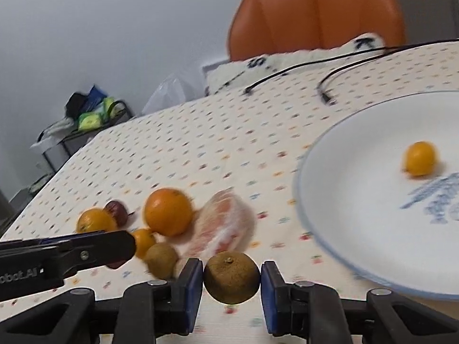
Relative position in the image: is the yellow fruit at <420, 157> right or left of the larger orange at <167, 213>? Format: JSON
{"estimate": "right"}
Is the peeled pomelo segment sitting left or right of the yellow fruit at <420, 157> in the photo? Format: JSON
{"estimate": "left"}
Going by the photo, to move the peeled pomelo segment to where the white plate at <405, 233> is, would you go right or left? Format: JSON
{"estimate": "right"}
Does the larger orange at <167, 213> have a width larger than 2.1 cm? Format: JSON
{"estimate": true}
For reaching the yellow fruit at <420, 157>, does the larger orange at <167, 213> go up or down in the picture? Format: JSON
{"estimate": "up"}
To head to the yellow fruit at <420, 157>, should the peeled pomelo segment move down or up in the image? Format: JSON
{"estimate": "up"}
